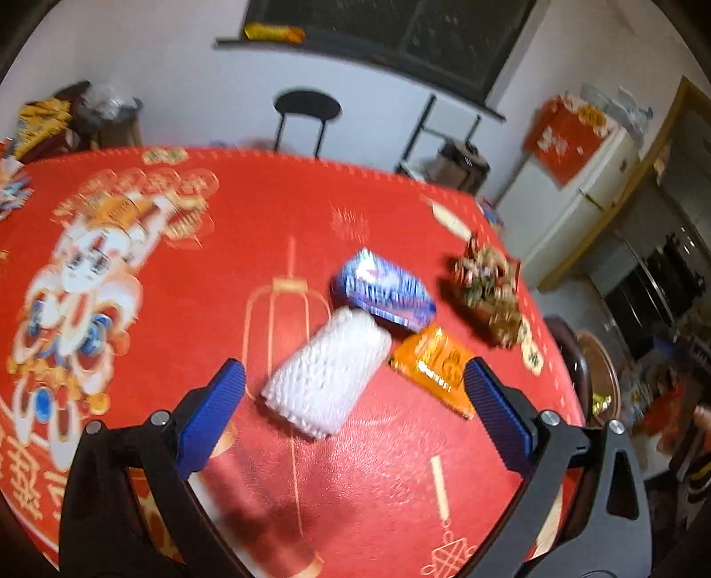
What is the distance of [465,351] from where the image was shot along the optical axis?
310 mm

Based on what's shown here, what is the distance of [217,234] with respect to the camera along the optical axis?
319 mm

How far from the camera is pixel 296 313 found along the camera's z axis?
0.944 feet

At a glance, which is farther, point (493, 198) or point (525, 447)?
point (493, 198)

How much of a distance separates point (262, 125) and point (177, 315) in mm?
1158

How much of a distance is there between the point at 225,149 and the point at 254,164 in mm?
87

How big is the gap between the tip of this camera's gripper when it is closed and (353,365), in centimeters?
9.0

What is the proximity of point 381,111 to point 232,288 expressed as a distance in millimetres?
1262

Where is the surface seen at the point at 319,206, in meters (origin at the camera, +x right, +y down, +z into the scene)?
(-0.057, -0.122, 0.412)

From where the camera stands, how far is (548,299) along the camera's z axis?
6.056 ft

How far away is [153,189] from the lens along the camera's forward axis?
13.10 inches

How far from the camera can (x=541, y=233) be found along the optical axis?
4.501 feet

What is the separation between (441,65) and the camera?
3.567 feet

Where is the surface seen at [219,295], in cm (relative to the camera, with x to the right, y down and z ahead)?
(-14.7, 1.1, 27.0)

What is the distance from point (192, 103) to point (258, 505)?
4.420 ft

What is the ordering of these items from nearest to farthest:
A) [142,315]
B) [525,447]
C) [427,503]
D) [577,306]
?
[525,447] < [427,503] < [142,315] < [577,306]

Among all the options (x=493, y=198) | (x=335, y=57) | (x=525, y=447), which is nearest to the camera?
(x=525, y=447)

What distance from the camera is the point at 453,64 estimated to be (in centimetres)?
108.8

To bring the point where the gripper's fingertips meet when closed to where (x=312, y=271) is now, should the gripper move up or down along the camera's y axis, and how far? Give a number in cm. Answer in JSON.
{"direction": "up", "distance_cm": 5.2}

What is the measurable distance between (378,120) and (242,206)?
113.6 centimetres

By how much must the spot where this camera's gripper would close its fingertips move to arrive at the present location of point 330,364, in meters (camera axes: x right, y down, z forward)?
(-0.019, 0.026, 0.075)

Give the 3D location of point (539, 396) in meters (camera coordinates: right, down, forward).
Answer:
(0.268, 0.161, 0.309)

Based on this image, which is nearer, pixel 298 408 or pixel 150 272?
pixel 298 408

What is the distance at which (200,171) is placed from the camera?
1.277 ft

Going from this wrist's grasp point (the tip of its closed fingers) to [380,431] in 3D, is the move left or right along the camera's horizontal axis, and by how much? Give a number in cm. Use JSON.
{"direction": "right", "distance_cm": 2.3}

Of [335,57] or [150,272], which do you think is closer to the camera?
[150,272]

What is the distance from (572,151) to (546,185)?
29.5 centimetres
